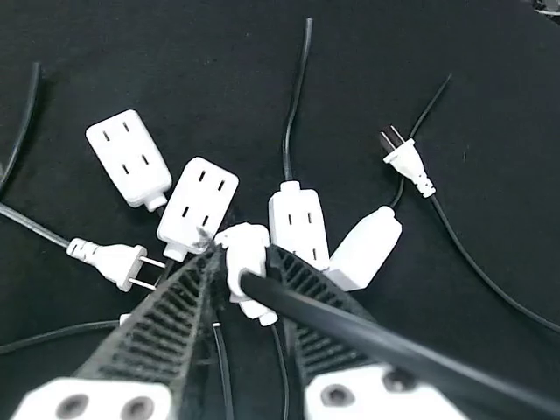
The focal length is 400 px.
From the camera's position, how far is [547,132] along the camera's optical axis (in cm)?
30.7

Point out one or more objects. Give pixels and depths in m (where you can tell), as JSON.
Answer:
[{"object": "white two-prong plug", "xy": [245, 241], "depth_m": 0.131}, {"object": "thick black cable", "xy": [393, 345]}]

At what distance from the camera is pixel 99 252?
0.22 metres

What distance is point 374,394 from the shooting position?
7.5 centimetres

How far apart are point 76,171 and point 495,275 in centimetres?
27.2

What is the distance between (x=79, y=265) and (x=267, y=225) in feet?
0.35

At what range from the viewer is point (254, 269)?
122 mm

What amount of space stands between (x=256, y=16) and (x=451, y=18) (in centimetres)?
15.9

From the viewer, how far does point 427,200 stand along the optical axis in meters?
0.27

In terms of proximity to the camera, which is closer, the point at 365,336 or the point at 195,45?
the point at 365,336

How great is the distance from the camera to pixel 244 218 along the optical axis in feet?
0.80

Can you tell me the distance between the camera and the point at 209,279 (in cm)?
11.5

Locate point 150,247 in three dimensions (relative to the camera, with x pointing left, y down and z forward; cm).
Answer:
(7.2, 2.5, 22.9)

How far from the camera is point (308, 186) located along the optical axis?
257mm

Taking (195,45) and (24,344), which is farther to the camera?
(195,45)

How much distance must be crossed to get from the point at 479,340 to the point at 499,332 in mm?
16

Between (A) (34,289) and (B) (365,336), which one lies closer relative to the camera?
(B) (365,336)

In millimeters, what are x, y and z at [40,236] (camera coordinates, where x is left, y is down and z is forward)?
(129, 18, 220)
